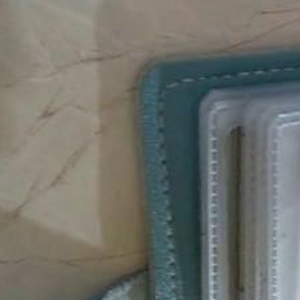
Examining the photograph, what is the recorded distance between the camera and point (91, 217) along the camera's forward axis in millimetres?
97

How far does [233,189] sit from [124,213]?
0.069 ft

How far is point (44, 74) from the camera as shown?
8.5cm

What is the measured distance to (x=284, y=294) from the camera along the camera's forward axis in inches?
3.61

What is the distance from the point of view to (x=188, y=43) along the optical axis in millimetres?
89

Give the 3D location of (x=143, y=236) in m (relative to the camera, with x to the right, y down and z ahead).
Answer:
(-0.001, 0.016, 0.101)

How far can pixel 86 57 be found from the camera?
3.37 inches

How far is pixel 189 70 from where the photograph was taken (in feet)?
0.291

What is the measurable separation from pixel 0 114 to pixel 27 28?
14 mm

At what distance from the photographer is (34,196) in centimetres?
9.2

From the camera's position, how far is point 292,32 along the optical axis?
9.3 centimetres

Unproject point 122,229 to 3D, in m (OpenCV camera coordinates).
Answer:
(-0.005, 0.015, 0.099)

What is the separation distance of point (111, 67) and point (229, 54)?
21 millimetres

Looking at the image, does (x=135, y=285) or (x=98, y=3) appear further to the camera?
(x=135, y=285)

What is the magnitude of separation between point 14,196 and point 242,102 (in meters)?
0.042

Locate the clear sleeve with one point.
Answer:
[253, 173]
